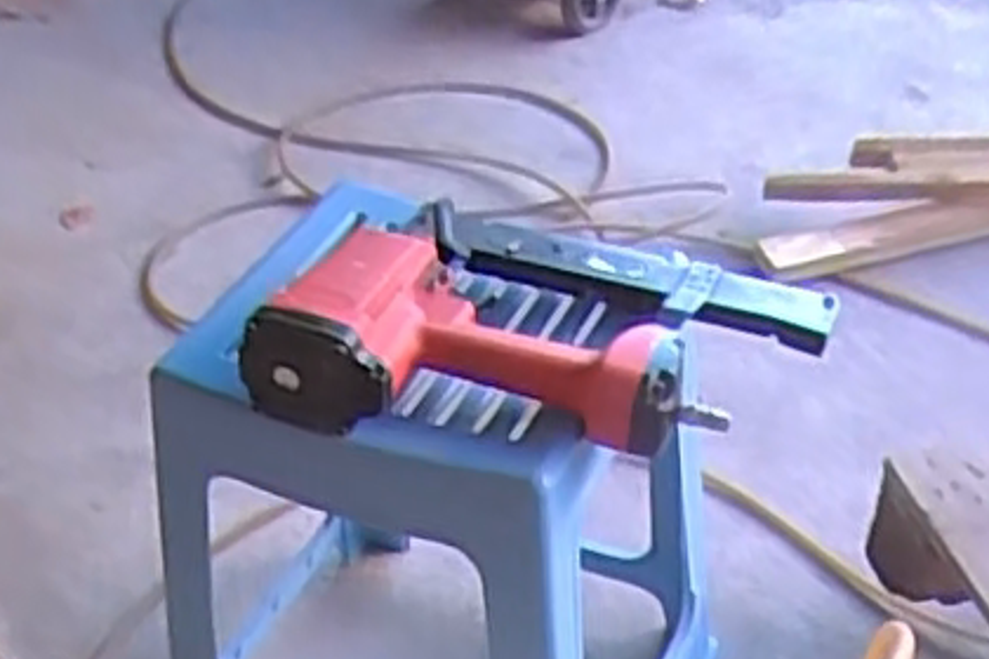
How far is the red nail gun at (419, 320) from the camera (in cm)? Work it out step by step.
Endpoints: (257, 309), (825, 350)
True size: about 35.9 cm
Size in pixels = sqrt((825 - 257)^2 + (350 - 309)^2) = 569 px
Focal length: about 1390 px
Distance from the camera = focal length * true size / size in pixels = 1390 * 35.9 / 569 = 87.7 cm
